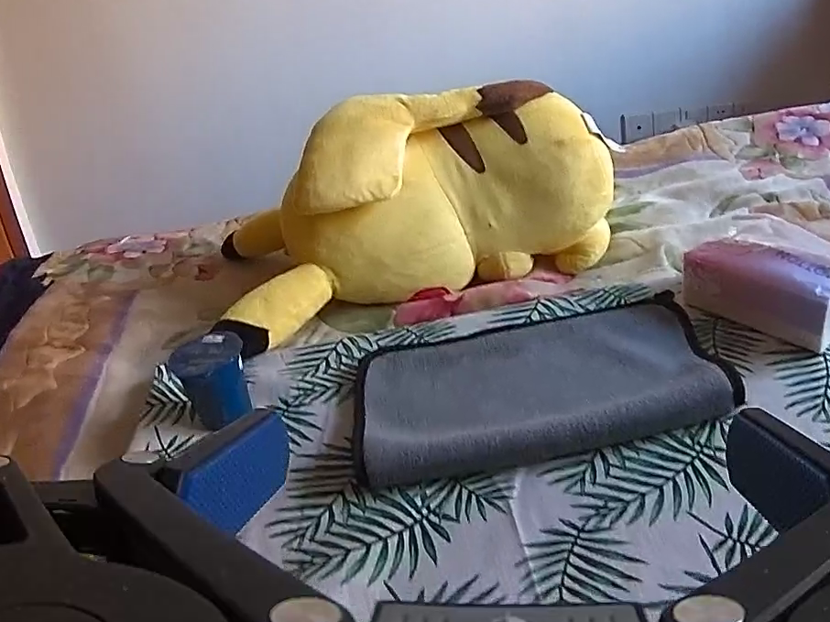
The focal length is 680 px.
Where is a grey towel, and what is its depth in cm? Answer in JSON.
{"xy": [589, 381], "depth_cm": 54.5}
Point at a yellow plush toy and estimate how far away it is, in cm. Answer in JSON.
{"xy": [406, 195], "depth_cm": 72.4}
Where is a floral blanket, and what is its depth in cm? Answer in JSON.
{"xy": [640, 521], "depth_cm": 41.5}
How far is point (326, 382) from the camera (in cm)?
59.8
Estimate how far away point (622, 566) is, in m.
0.383
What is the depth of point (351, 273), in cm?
71.6
